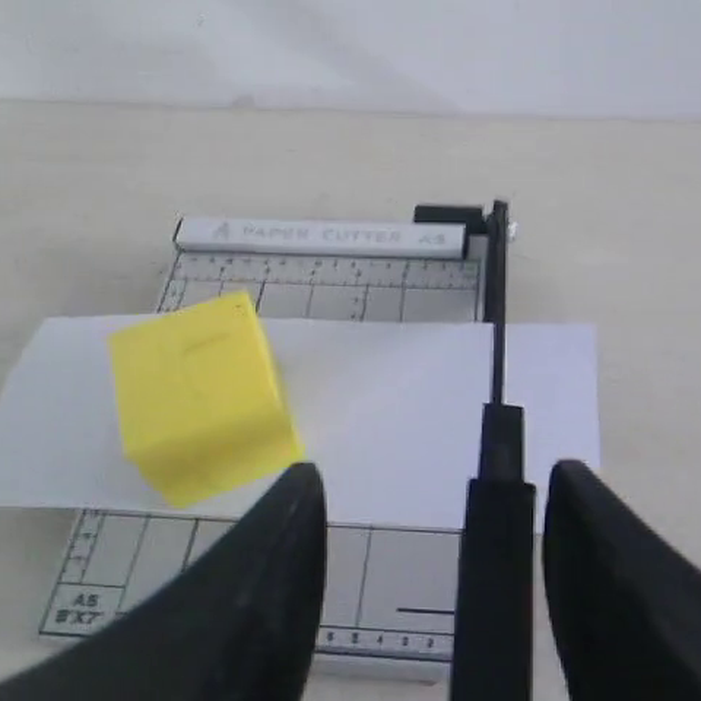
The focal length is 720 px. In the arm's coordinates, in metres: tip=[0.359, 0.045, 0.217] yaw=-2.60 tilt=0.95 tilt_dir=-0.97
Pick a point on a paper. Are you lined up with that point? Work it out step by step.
Paper: pixel (389, 397)
Spot straight below the gripper: (469, 692)
Gap right in the picture: about -0.035 m
Gap up in the picture: about 0.124 m
Picture right, in the arm's axes = (cos(yaw), sin(yaw)) = (cos(-2.60), sin(-2.60)) = (-0.857, -0.516)
Picture up, in the arm's axes = (-sin(yaw), cos(yaw)) = (0.516, -0.857)
Move = gap right * picture right + gap up * picture up = -0.035 * (-0.857, -0.516) + 0.124 * (0.516, -0.857) = (0.094, -0.088) m
Goal = tip + move = (0.359, 0.045) + (0.094, -0.088) = (0.453, -0.043) m
Length of the move = sqrt(0.094^2 + (-0.088)^2) = 0.129 m
Lined up (within 0.02 m)? 0.129 >= 0.02, so no
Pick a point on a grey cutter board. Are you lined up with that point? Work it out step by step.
Grey cutter board: pixel (389, 605)
Spot straight below the gripper: (469, 692)
Gap right in the picture: about -0.030 m
Gap up in the picture: about 0.027 m
Picture right, in the arm's axes = (cos(yaw), sin(yaw)) = (cos(-2.60), sin(-2.60)) = (-0.857, -0.516)
Picture up, in the arm's axes = (-sin(yaw), cos(yaw)) = (0.516, -0.857)
Move = gap right * picture right + gap up * picture up = -0.030 * (-0.857, -0.516) + 0.027 * (0.516, -0.857) = (0.040, -0.008) m
Goal = tip + move = (0.359, 0.045) + (0.040, -0.008) = (0.399, 0.037) m
Length of the move = sqrt(0.040^2 + (-0.008)^2) = 0.041 m
Lined up (within 0.02 m)? 0.041 >= 0.02, so no
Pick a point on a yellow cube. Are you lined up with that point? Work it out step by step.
Yellow cube: pixel (203, 415)
Spot straight below the gripper: (469, 692)
Gap right in the picture: about -0.100 m
Gap up in the picture: about 0.086 m
Picture right, in the arm's axes = (cos(yaw), sin(yaw)) = (cos(-2.60), sin(-2.60)) = (-0.857, -0.516)
Picture up, in the arm's axes = (-sin(yaw), cos(yaw)) = (0.516, -0.857)
Move = gap right * picture right + gap up * picture up = -0.100 * (-0.857, -0.516) + 0.086 * (0.516, -0.857) = (0.130, -0.022) m
Goal = tip + move = (0.359, 0.045) + (0.130, -0.022) = (0.489, 0.023) m
Length of the move = sqrt(0.130^2 + (-0.022)^2) = 0.132 m
Lined up (within 0.02 m)? 0.132 >= 0.02, so no
